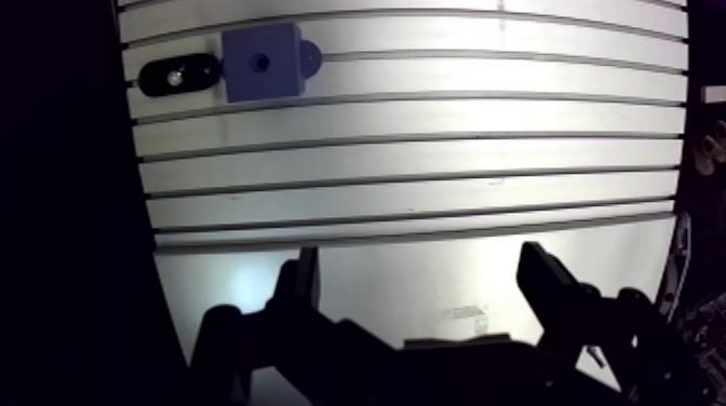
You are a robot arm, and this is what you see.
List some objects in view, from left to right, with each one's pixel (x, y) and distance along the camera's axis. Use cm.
- black oval clamp: [191, 72]; 44.4 cm
- blue plastic block: [259, 62]; 39.3 cm

